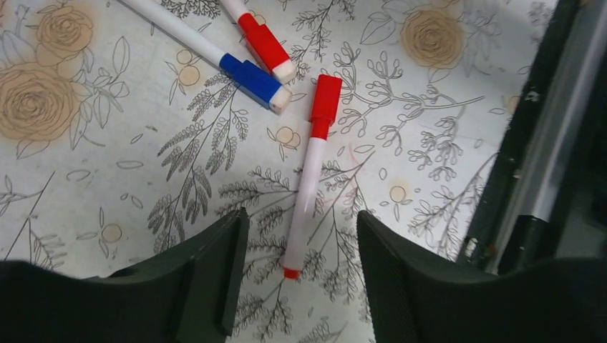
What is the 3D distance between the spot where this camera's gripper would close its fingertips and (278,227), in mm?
18

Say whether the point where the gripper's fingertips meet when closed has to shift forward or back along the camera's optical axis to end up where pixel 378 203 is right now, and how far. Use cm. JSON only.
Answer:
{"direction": "forward", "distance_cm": 1.9}

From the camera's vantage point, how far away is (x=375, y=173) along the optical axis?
170mm

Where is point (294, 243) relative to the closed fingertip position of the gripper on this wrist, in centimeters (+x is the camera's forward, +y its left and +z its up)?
(0.3, 0.3, -1.5)

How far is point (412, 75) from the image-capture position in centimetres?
17.9

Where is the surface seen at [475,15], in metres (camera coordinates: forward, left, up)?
(0.189, -0.106, 0.099)

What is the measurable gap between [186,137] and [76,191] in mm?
59

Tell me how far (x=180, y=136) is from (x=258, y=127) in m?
0.04

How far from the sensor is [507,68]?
0.614 feet

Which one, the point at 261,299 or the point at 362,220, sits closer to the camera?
the point at 362,220

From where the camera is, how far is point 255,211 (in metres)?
0.16

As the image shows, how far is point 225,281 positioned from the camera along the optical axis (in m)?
0.11

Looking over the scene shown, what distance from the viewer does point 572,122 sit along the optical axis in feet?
0.61

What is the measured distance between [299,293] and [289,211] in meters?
0.04

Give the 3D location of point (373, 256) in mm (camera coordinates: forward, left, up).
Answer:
(110, -24, -29)

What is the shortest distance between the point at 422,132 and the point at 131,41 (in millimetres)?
167

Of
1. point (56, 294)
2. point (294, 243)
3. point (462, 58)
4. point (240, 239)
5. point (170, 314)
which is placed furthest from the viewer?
point (462, 58)

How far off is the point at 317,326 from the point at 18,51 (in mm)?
207

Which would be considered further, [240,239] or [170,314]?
[240,239]

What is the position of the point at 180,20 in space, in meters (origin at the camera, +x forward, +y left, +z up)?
(0.160, 0.065, 0.081)

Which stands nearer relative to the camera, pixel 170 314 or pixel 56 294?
pixel 56 294

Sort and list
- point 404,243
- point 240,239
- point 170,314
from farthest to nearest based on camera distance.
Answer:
point 240,239 → point 404,243 → point 170,314

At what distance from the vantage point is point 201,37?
0.16 meters

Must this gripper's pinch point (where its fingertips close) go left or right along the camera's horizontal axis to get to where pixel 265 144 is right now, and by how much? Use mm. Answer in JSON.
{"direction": "left", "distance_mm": 19}

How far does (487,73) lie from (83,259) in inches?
9.60

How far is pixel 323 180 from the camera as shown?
0.17 meters

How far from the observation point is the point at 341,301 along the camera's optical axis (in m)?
0.16
